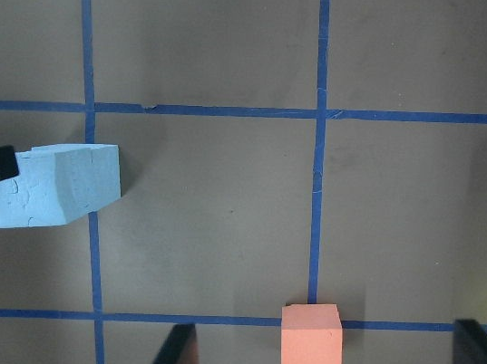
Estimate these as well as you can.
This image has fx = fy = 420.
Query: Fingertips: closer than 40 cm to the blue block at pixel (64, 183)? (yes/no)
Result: Yes
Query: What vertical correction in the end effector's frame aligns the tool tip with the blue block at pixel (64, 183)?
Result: Up: 3.3 cm
